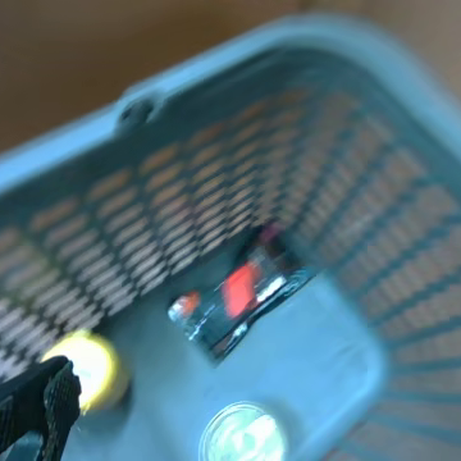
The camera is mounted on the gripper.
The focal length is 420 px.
How should I move, left or right, to get my gripper in line with the basket at (299, 132)?

right

The basket at (299, 132) — how far ahead of the fingertips along the approach axis? (in meters) Digits only.

0.270

